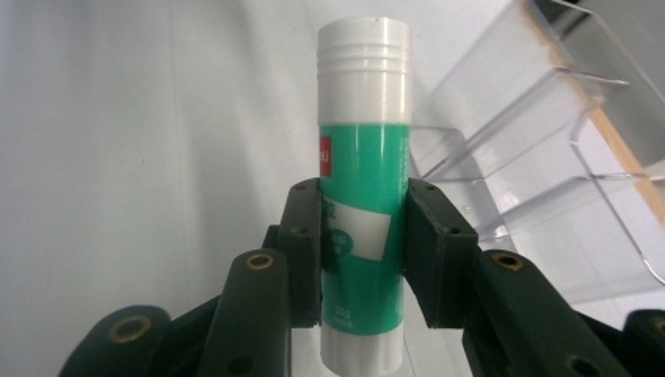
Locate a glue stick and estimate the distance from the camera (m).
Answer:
[363, 157], 0.086 m

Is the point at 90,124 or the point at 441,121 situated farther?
the point at 441,121

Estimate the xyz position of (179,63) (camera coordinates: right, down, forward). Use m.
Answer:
(-0.083, -0.068, 0.185)

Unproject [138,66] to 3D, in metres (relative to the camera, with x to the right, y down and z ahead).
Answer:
(-0.099, -0.062, 0.174)

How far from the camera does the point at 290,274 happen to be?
7.3cm

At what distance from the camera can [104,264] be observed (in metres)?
0.129

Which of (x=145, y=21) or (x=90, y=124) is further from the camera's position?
(x=145, y=21)

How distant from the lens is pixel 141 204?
0.144 metres

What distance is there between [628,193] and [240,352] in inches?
15.17

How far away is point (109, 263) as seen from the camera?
0.425 feet

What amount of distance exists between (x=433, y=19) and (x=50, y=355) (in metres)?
0.354

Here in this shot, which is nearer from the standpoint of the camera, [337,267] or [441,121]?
[337,267]

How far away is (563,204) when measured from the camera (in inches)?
5.25

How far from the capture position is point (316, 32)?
0.243 m

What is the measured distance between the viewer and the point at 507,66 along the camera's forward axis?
17.7 cm

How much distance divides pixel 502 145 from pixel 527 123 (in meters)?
0.015

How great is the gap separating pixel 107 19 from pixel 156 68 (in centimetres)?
3.8

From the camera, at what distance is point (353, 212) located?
88 mm
